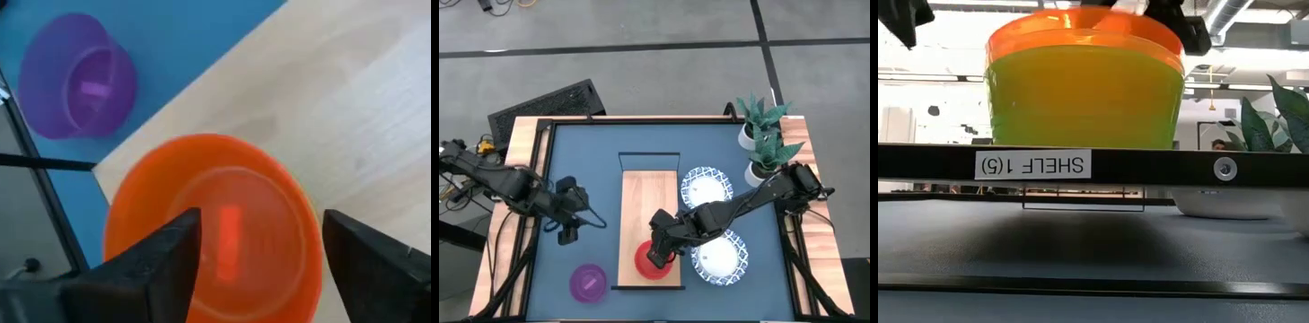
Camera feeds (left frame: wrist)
Whether the red bowl at (213, 224) is to the gripper's right.
A. No
B. Yes
Answer:
A
How far forward, along the gripper's axis, is the red bowl at (213, 224) from the tips of the jaws?
A. 0.106 m
B. 0.070 m
C. 0.046 m
D. 0.031 m
Answer:
B
